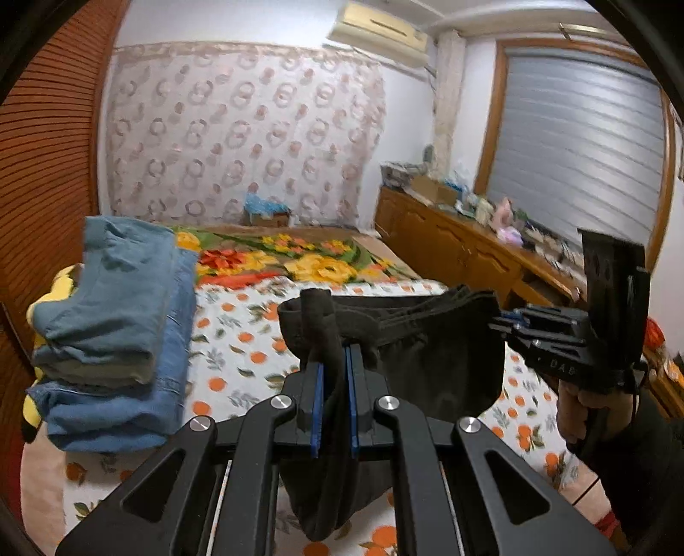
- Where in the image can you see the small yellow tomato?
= no small yellow tomato visible
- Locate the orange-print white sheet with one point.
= (240,355)
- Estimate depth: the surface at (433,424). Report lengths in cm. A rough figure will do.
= 7
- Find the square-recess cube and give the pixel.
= not in view
